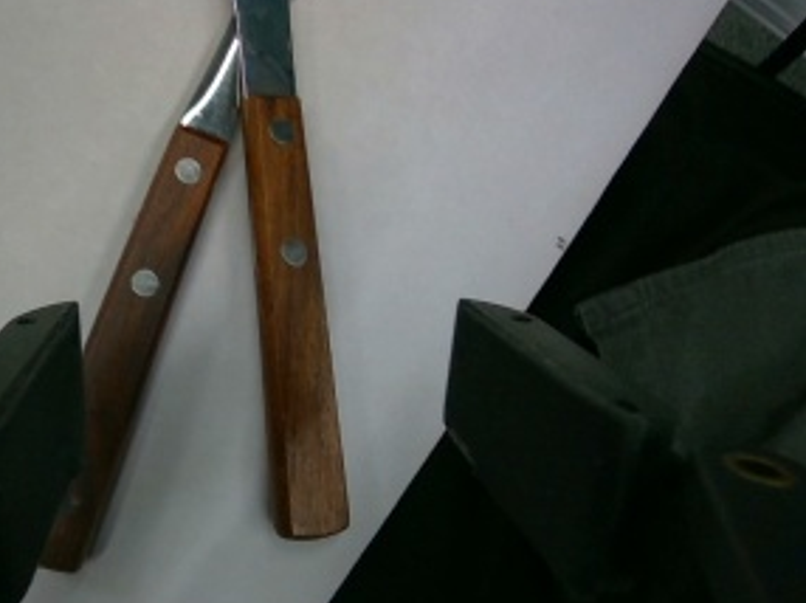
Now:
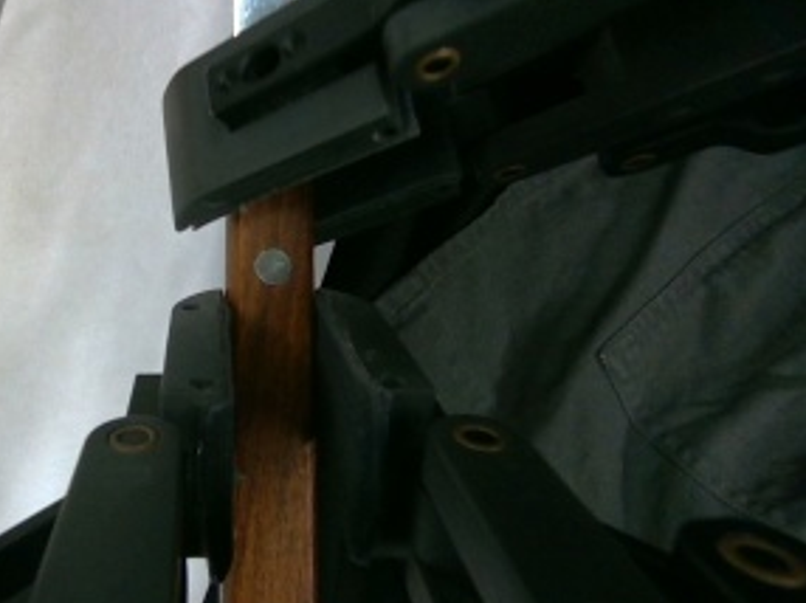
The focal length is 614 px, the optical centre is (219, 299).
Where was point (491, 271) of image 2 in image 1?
[704, 316]
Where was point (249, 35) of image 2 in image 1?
out of view
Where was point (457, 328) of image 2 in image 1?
[661, 361]
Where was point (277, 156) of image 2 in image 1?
moved
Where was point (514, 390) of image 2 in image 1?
[713, 445]
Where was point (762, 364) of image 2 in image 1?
out of view
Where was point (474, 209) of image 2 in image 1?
[695, 252]
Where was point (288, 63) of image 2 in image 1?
moved
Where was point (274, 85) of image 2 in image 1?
moved
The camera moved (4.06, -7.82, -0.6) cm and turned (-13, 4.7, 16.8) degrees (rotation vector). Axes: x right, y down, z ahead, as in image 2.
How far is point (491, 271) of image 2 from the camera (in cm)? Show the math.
Same point in image 1: (704, 316)
Lens distortion: small
With the camera's turn undone = (704, 316) rotated by (13, -4.7, -16.8) degrees = (611, 47)
Parallax in y = 47 − 271 = -224 px
Pixels from centre = 47 − 299 = -252 px
Depth = (focal length × move down − pixels from centre × move ahead) / parallax = (614 × (-7.82) − (-252) × (-0.6)) / (-224) = (-4801.48 − 151.2) / (-224) = -4952.68 / (-224) = 22.1 cm
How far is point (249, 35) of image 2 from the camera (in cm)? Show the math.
Same point in image 1: out of view, so can't triangulate
Depth ≈ 7.4 cm
